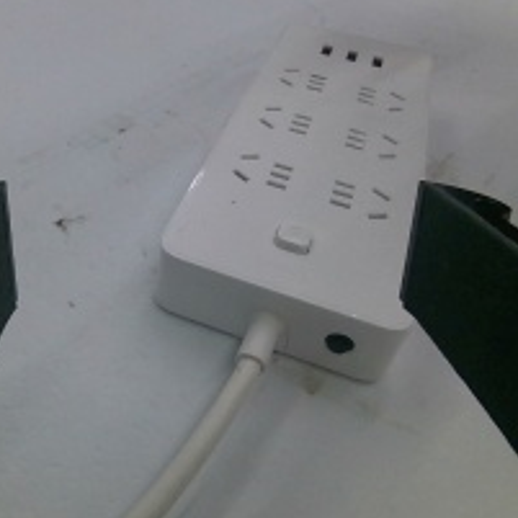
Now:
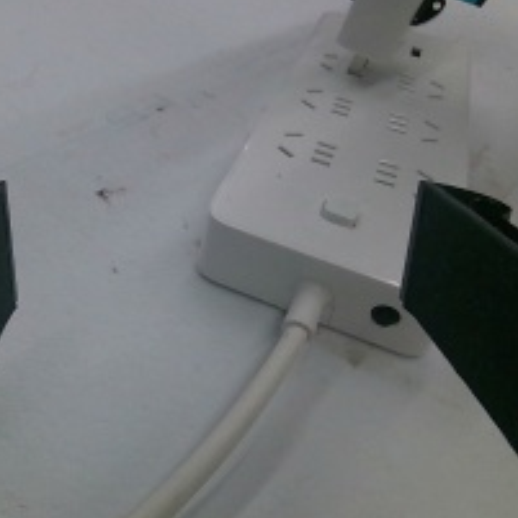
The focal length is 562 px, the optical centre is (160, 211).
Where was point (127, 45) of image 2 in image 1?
[90, 63]
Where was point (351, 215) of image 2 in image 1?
[305, 241]
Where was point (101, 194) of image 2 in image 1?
[60, 224]
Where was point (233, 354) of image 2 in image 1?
[189, 387]
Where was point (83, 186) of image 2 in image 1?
[42, 217]
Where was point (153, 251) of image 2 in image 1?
[111, 282]
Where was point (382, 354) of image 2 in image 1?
[339, 380]
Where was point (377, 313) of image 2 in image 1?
[331, 341]
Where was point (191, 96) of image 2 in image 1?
[154, 115]
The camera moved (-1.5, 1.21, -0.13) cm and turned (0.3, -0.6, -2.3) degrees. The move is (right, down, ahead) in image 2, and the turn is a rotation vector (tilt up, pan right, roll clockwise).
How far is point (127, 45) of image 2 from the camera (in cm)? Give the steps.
Match in image 1: (90, 63)
Lens distortion: small
Without the rotation = (90, 63) rotated by (-0.3, 0.6, 2.3) degrees = (102, 64)
Shift in x = 102 - 127 = -25 px
Pixels from centre = 102 - 160 = -58 px
Depth = (focal length * move right - pixels from centre * move ahead) / shift = (562 * (-1.5) - (-58) * (-0.13)) / (-25) = (-843 - 7.54) / (-25) = -850.54 / (-25) = 34.0 cm
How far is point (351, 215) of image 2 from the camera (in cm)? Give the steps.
Match in image 1: (305, 241)
Lens distortion: small
Without the rotation = (305, 241) rotated by (-0.3, 0.6, 2.3) degrees = (310, 250)
Shift in x = 310 - 351 = -41 px
Pixels from centre = 310 - 160 = 150 px
Depth = (focal length * move right - pixels from centre * move ahead) / shift = (562 * (-1.5) - 150 * (-0.13)) / (-41) = (-843 - (-19.5)) / (-41) = -823.5 / (-41) = 20.1 cm
